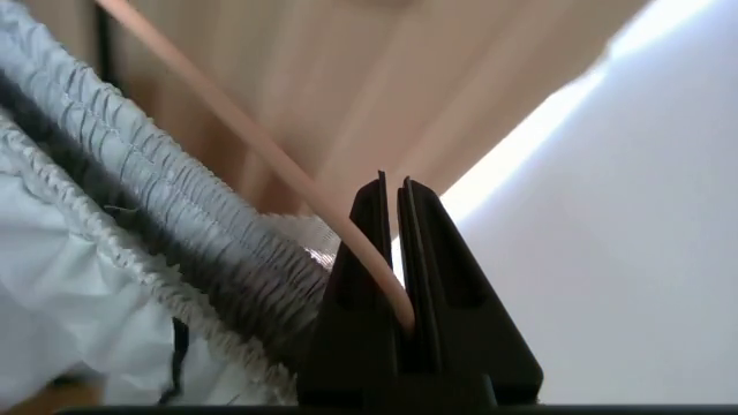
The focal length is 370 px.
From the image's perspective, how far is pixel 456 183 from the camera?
969 millimetres

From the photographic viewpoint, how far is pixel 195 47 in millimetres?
466

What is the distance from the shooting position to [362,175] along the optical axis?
84.6 cm

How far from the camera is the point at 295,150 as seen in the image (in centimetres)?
69.8
